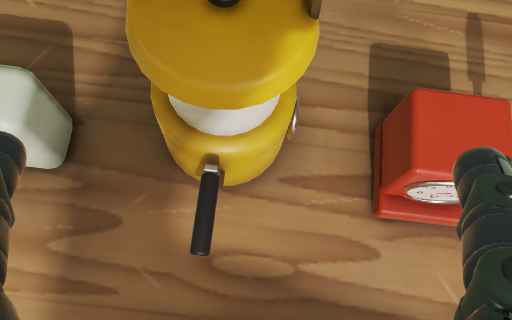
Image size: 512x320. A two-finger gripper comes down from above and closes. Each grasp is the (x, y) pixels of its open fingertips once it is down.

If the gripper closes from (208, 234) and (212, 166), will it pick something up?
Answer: No

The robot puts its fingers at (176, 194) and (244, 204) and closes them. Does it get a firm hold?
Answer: Yes

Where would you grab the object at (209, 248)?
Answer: [[181, 213], [233, 220]]

